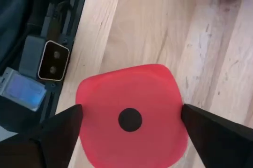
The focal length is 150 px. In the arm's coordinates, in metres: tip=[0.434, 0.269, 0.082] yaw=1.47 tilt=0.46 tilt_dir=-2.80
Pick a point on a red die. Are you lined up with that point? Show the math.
Red die: pixel (129, 120)
Going straight down, the gripper lands at: (132, 111)
Error right in the image ≈ -0.002 m
Error up in the image ≈ -0.005 m
Image right, in the arm's axes = (cos(yaw), sin(yaw)) = (cos(1.47), sin(1.47)) = (0.101, 0.995)
Image up, in the arm's axes = (-sin(yaw), cos(yaw)) = (-0.995, 0.101)
Move = error right × image right + error up × image up = -0.002 × (0.101, 0.995) + (-0.005) × (-0.995, 0.101) = (0.005, -0.002) m
New position = tip + move = (0.434, 0.269) + (0.005, -0.002) = (0.439, 0.267) m
Length of the move = √(0.005² + (-0.002)²) = 0.005 m
Lined up (within 0.02 m)? 0.005 < 0.02, so yes
